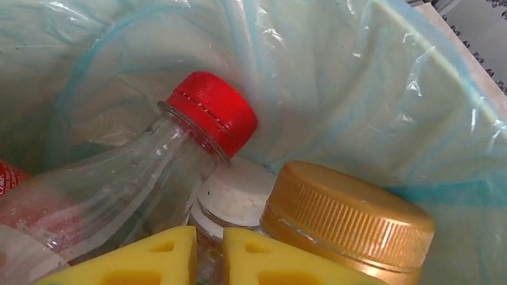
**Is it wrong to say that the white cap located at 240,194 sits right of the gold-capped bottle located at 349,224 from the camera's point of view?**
yes

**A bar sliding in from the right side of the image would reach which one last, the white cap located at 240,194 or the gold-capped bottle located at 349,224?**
the white cap

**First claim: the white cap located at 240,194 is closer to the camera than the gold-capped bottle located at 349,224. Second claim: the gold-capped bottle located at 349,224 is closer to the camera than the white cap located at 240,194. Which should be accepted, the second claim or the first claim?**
the second claim

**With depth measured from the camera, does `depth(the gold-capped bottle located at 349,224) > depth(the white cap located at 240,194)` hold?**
no

